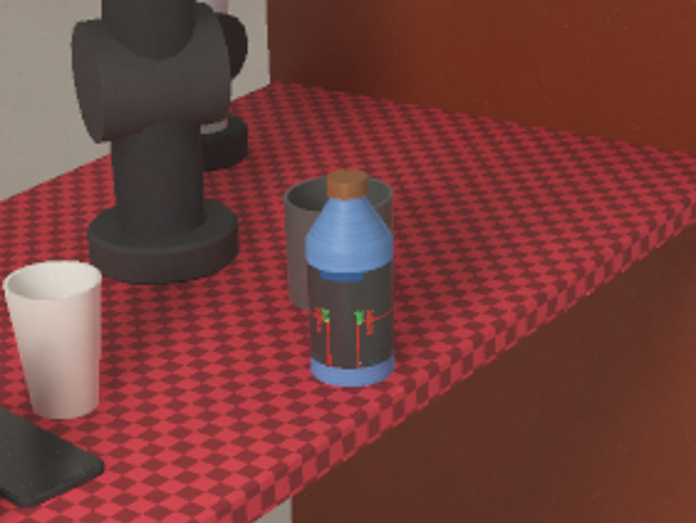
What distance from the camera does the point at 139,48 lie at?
4.881ft

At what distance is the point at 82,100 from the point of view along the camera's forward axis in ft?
5.10

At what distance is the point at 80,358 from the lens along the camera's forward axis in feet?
4.29

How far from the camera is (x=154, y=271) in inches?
60.79

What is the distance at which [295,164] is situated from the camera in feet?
5.98

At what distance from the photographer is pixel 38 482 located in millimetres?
1221

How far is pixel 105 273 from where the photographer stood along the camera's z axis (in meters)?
1.57

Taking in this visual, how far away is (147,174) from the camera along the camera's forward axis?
154.0 cm

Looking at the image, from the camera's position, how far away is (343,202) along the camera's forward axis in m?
1.32
